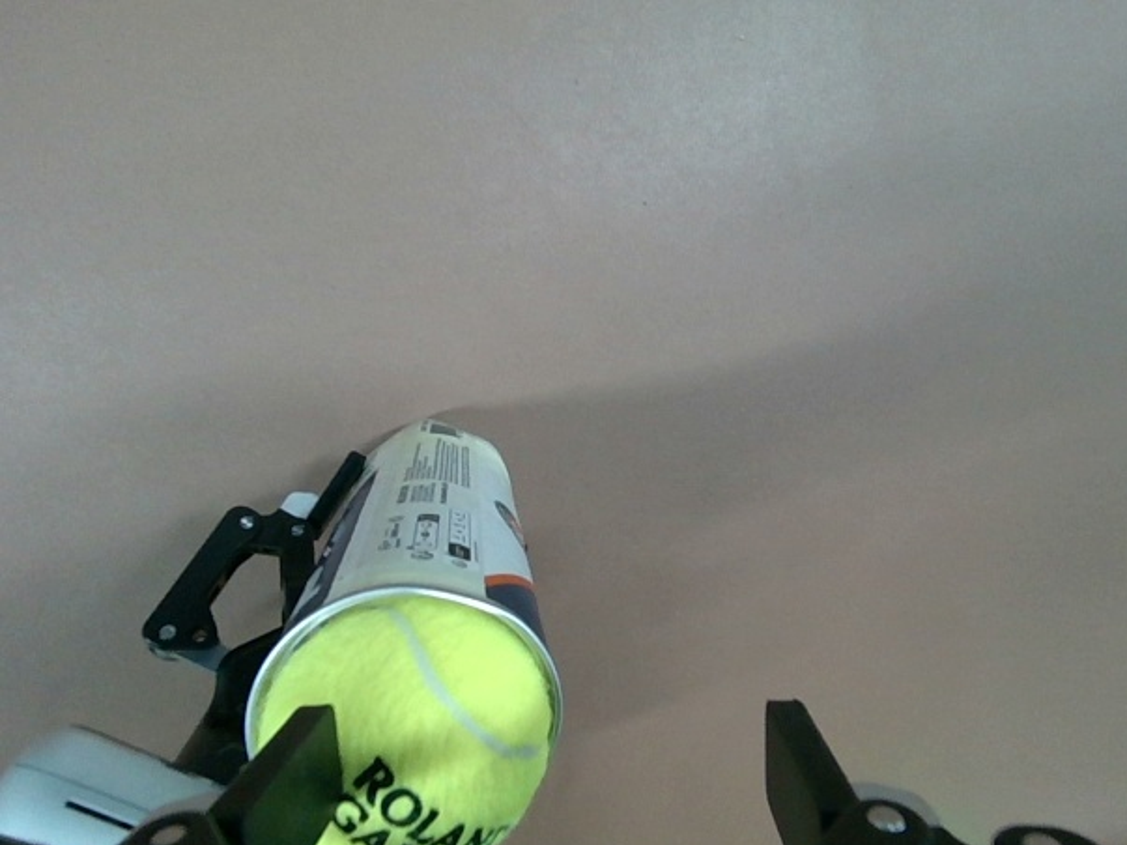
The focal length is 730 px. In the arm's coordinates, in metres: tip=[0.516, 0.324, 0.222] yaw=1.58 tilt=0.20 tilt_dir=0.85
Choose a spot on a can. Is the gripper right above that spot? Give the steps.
Can: pixel (425, 528)
Going straight down, the gripper lands at: (550, 688)
Error right in the image ≈ -0.030 m
Error up in the image ≈ 0.028 m
Image right, in the arm's axes = (cos(yaw), sin(yaw)) = (cos(1.58), sin(1.58)) = (-0.009, 1.000)
Image up, in the arm's axes = (-sin(yaw), cos(yaw)) = (-1.000, -0.009)
Move = error right * image right + error up * image up = -0.030 * (-0.009, 1.000) + 0.028 * (-1.000, -0.009) = (-0.028, -0.030) m
Goal = tip + move = (0.516, 0.324) + (-0.028, -0.030) = (0.488, 0.294) m
Length of the move = sqrt((-0.028)^2 + (-0.030)^2) = 0.041 m
Lined up (within 0.02 m)? 0.041 >= 0.02, so no
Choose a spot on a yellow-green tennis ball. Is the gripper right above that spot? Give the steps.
Yellow-green tennis ball: pixel (438, 692)
Going straight down, the gripper lands at: (550, 688)
Error right in the image ≈ -0.025 m
Error up in the image ≈ 0.007 m
Image right, in the arm's axes = (cos(yaw), sin(yaw)) = (cos(1.58), sin(1.58)) = (-0.009, 1.000)
Image up, in the arm's axes = (-sin(yaw), cos(yaw)) = (-1.000, -0.009)
Move = error right * image right + error up * image up = -0.025 * (-0.009, 1.000) + 0.007 * (-1.000, -0.009) = (-0.007, -0.025) m
Goal = tip + move = (0.516, 0.324) + (-0.007, -0.025) = (0.509, 0.299) m
Length of the move = sqrt((-0.007)^2 + (-0.025)^2) = 0.026 m
Lined up (within 0.02 m)? 0.026 >= 0.02, so no
